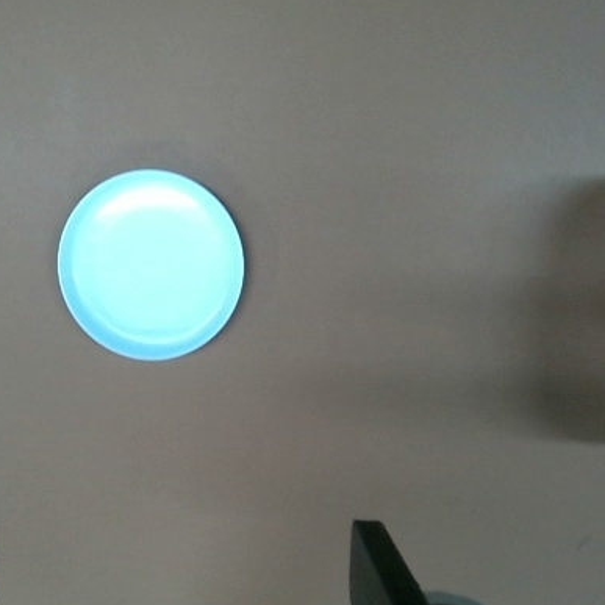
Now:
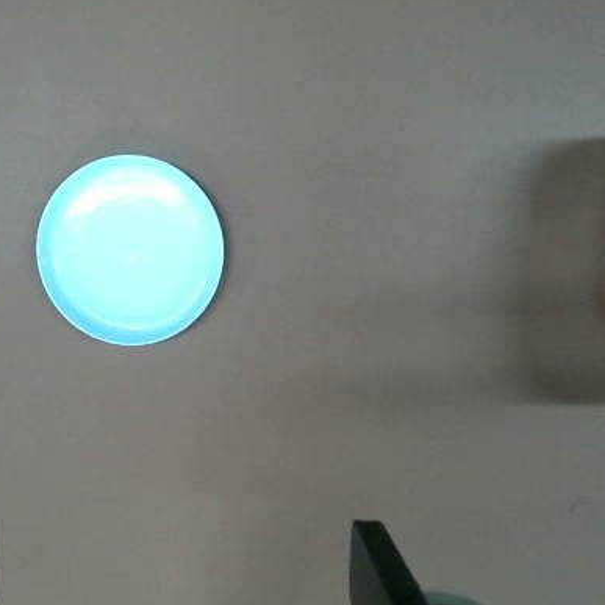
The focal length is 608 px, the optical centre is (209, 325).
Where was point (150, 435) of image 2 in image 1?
[161, 447]
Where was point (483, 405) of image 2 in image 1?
[496, 438]
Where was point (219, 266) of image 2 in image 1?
[239, 284]
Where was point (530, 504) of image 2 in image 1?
[538, 538]
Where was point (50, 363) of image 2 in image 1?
[65, 371]
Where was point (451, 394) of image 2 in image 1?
[464, 425]
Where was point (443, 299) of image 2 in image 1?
[461, 329]
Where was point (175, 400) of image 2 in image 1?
[187, 415]
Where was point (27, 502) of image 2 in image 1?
[35, 505]
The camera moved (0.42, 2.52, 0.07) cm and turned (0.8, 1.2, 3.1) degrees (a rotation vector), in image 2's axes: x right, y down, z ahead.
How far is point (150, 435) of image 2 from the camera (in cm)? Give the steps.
Same point in image 1: (161, 447)
Lens distortion: small
Without the rotation = (161, 447) rotated by (-0.8, -1.2, -3.1) degrees = (155, 459)
Parallax in y = 459 − 435 = 24 px
Pixels from centre = 459 − 325 = 134 px
Depth = (focal length × move down − pixels from centre × move ahead) / parallax = (608 × 2.52 − 134 × 0.07) / 24 = (1532.16 − 9.38) / 24 = 1522.78 / 24 = 63.4 cm
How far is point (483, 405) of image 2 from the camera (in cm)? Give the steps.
Same point in image 1: (496, 438)
Lens distortion: small
Without the rotation = (496, 438) rotated by (-0.8, -1.2, -3.1) degrees = (487, 430)
Parallax in y = 430 − 405 = 25 px
Pixels from centre = 430 − 325 = 105 px
Depth = (focal length × move down − pixels from centre × move ahead) / parallax = (608 × 2.52 − 105 × 0.07) / 25 = (1532.16 − 7.35) / 25 = 1524.81 / 25 = 61.0 cm
